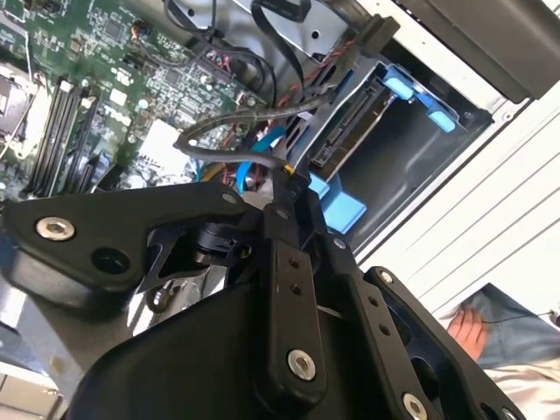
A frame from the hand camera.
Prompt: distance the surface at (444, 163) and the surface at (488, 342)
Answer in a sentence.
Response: Measured point to point, the surface at (444, 163) and the surface at (488, 342) are 72.1 cm apart.

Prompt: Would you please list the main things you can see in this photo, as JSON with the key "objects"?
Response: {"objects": ["black gripper", "green circuit board", "cables", "blue plastic latches", "metal computer case", "person's hand", "white slatted surface"]}

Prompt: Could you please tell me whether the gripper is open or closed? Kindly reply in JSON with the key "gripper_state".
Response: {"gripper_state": "closed"}

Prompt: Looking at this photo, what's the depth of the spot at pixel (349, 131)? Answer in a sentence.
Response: The camera sees the spot at pixel (349, 131) at a depth of 20.4 cm.

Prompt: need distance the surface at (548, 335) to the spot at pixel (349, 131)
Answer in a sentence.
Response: The vector from the surface at (548, 335) to the spot at pixel (349, 131) has a length of 82.9 cm.

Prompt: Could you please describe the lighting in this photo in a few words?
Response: Bright, with some overexposed white areas.

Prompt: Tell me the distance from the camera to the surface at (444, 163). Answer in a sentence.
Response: Relative to the camera, the surface at (444, 163) sits at a depth of 20.3 cm.

